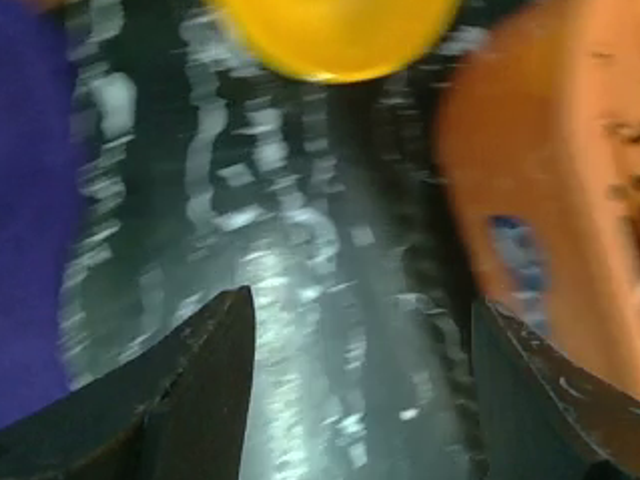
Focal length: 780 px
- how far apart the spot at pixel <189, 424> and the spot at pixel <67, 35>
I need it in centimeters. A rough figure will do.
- ~30 centimeters
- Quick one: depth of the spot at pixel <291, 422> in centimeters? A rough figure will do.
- ~39 centimeters
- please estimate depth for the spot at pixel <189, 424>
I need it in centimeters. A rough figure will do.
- ~10 centimeters
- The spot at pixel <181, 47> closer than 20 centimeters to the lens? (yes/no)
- no
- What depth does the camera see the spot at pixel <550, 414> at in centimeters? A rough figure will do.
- ~9 centimeters
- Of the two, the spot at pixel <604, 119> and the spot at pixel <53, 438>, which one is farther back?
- the spot at pixel <604, 119>
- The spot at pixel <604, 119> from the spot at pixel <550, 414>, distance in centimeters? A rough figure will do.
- ~35 centimeters
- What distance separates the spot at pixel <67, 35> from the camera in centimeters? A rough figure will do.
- ~36 centimeters
